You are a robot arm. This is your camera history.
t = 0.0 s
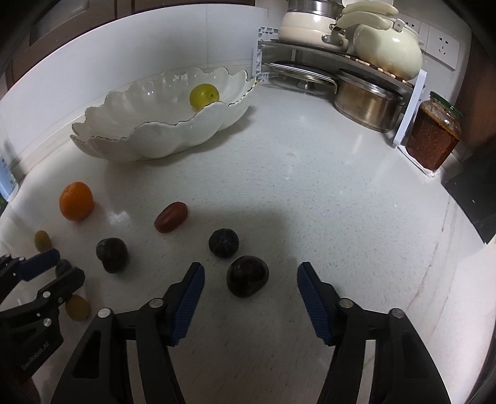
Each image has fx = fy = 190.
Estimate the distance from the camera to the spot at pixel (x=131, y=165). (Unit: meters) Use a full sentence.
The spot at pixel (x=131, y=165) has a depth from the camera of 0.205 m.
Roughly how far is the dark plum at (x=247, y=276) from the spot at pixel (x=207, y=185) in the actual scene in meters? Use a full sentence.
The Euclidean distance from the dark plum at (x=247, y=276) to the spot at pixel (x=207, y=185) measures 0.107 m.
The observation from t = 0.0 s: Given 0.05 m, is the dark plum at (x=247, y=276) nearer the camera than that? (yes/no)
No
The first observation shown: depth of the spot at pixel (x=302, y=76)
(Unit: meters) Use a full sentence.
The spot at pixel (x=302, y=76) appears at a camera distance of 0.332 m.
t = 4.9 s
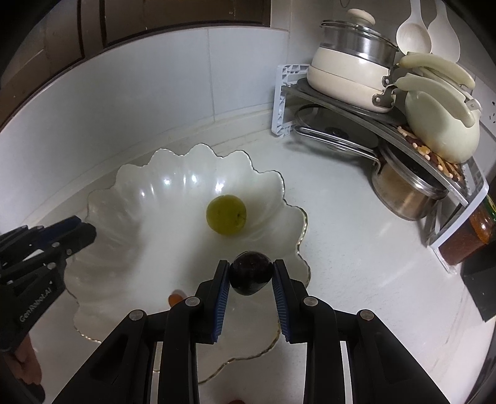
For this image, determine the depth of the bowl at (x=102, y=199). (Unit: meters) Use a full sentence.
The estimated depth of the bowl at (x=102, y=199) from the camera is 0.206 m.
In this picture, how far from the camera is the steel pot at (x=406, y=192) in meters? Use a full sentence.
Seen from the camera, the steel pot at (x=406, y=192) lies at a depth of 0.234 m.
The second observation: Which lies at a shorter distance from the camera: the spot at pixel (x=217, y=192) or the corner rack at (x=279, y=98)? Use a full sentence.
Of the spot at pixel (x=217, y=192) and the corner rack at (x=279, y=98), the one in front from the camera's view is the spot at pixel (x=217, y=192).
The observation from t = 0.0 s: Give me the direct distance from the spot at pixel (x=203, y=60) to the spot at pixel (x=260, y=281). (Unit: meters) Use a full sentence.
In the real scene, the spot at pixel (x=203, y=60) and the spot at pixel (x=260, y=281) are separated by 0.521 m, point to point.
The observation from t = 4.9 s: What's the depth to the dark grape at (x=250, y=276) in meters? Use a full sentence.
As far as I can tell, the dark grape at (x=250, y=276) is 0.105 m from the camera.
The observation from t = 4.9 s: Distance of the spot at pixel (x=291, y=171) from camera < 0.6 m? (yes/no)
Yes
